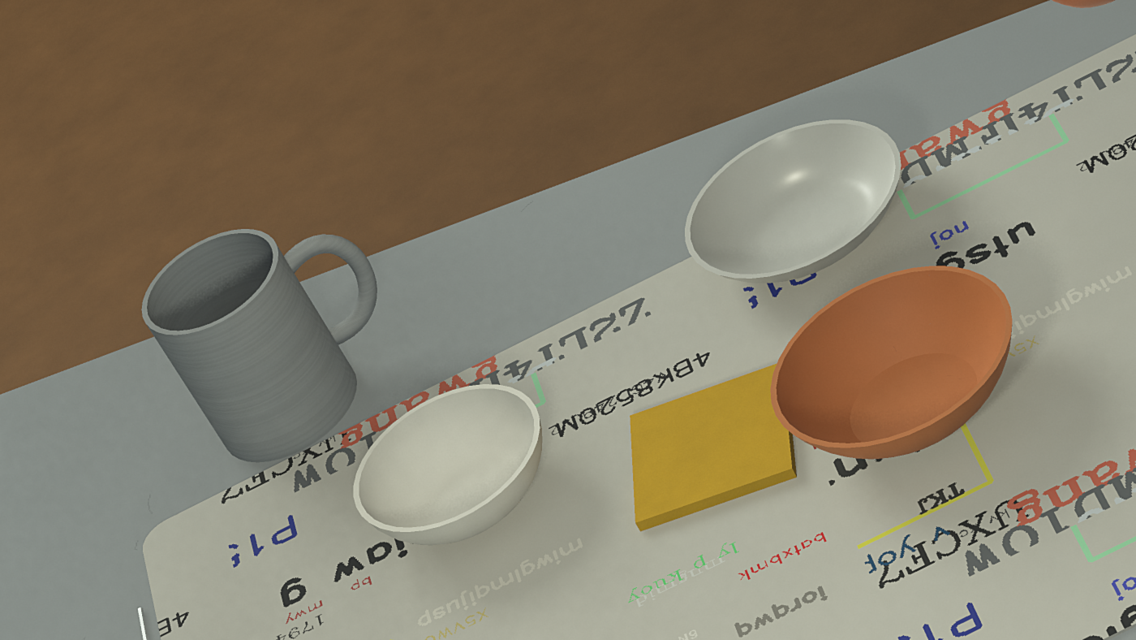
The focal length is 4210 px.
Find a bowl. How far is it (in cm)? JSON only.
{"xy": [894, 363], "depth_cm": 202.7}
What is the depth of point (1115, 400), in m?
1.947
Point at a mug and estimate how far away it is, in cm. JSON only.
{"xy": [258, 339], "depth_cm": 214.8}
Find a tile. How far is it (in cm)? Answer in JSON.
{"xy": [708, 449], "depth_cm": 203.5}
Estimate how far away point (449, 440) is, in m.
2.116
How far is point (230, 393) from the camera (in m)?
2.164
